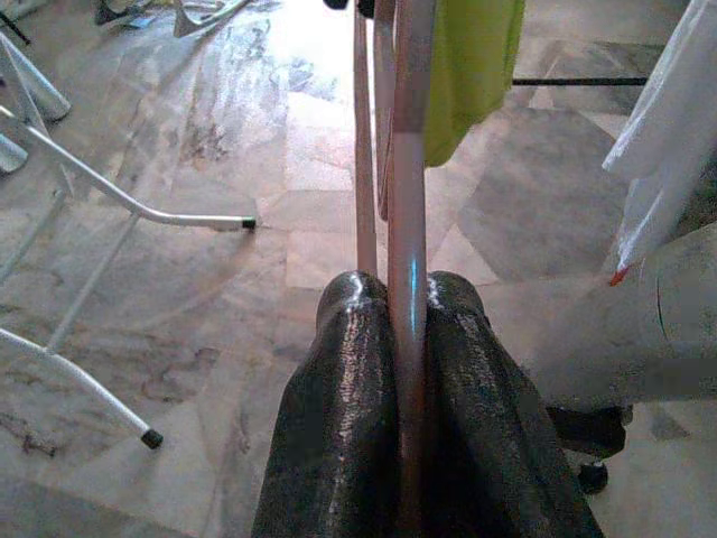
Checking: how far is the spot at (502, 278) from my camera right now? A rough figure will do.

91 centimetres

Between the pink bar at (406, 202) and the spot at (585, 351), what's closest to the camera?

the pink bar at (406, 202)

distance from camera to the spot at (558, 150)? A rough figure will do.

106 centimetres

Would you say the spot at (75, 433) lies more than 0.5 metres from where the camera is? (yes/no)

yes

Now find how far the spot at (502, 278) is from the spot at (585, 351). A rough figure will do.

59 centimetres

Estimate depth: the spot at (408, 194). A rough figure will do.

8 centimetres

